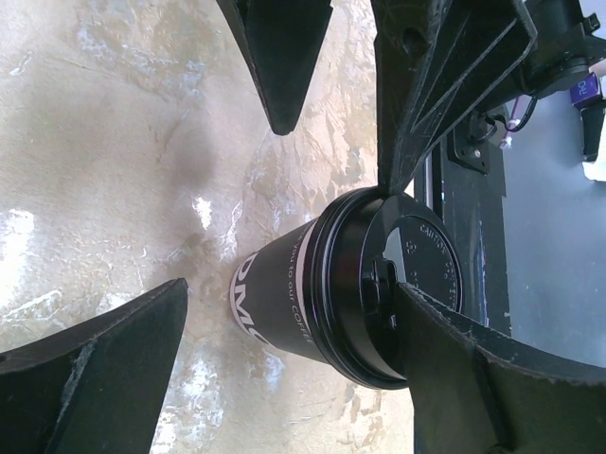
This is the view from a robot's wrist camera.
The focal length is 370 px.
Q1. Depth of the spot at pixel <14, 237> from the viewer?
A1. 17.7 cm

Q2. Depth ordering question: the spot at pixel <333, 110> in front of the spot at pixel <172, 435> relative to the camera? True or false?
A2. false

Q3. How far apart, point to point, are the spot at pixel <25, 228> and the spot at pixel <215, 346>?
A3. 11.8 cm

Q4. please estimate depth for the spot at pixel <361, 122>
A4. 33.9 cm

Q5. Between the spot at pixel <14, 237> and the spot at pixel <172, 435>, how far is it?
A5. 13.1 cm

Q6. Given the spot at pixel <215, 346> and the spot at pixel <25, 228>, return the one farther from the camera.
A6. the spot at pixel <215, 346>

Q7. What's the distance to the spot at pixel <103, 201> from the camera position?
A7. 20.2 cm

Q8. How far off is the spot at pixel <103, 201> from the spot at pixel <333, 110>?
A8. 20.1 cm

